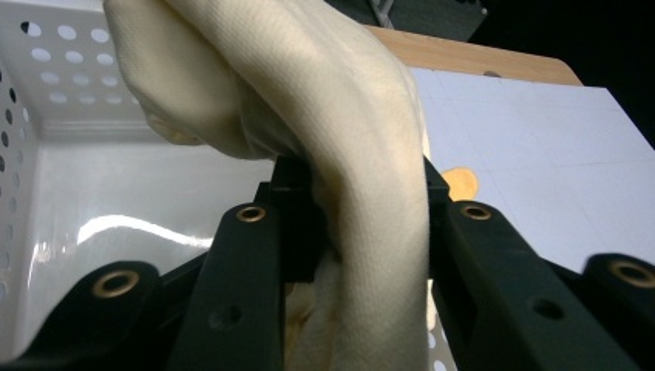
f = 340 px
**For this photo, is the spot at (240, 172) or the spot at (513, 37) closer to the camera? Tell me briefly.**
The spot at (240, 172) is in front.

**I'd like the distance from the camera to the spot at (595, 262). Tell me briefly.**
It's about 0.066 m away.

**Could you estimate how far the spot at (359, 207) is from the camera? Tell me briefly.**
The spot at (359, 207) sits about 0.073 m away.

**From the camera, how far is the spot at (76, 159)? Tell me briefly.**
The camera is 0.211 m from the spot at (76, 159).

